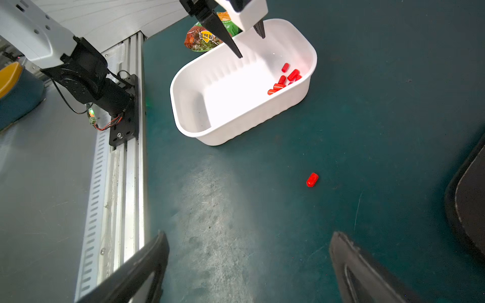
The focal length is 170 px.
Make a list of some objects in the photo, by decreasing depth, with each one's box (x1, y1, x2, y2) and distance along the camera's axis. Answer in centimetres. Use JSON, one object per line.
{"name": "white plastic tray", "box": [170, 19, 317, 145], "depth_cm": 37.7}
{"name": "red capsule", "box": [306, 173, 319, 187], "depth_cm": 25.5}

